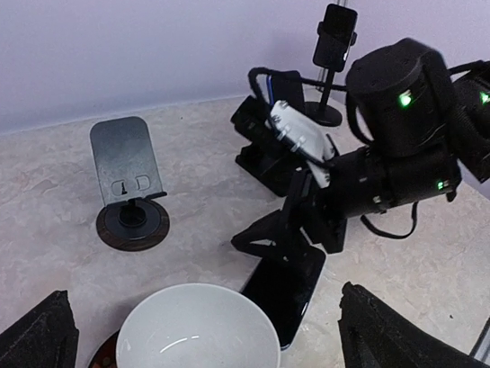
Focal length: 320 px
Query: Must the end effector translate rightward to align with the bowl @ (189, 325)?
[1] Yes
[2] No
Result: [2]
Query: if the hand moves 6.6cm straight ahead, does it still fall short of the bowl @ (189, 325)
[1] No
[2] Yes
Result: [2]
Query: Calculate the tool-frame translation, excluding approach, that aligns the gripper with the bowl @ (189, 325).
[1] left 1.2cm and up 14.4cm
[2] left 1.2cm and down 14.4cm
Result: [2]
